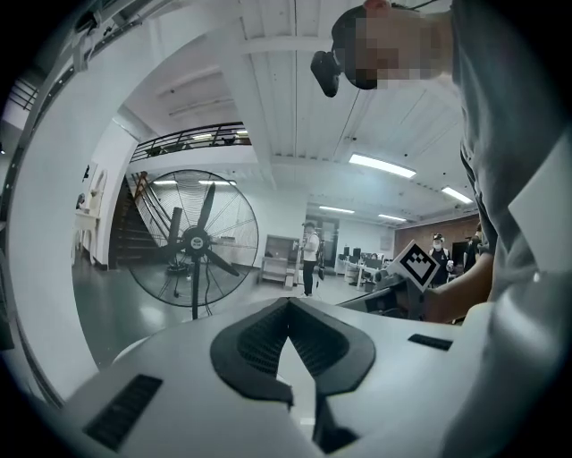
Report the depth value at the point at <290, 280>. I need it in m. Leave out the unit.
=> 3.17
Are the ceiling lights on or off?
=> They are on
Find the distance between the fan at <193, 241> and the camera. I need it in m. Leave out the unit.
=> 0.65
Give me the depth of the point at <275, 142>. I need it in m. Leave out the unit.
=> 2.25
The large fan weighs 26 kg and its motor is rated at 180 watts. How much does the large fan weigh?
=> The large fan weighs 26 kg.
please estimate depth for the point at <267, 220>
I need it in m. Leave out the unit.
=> 3.49
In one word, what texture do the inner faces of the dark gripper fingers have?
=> Ridged
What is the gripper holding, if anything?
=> Nothing
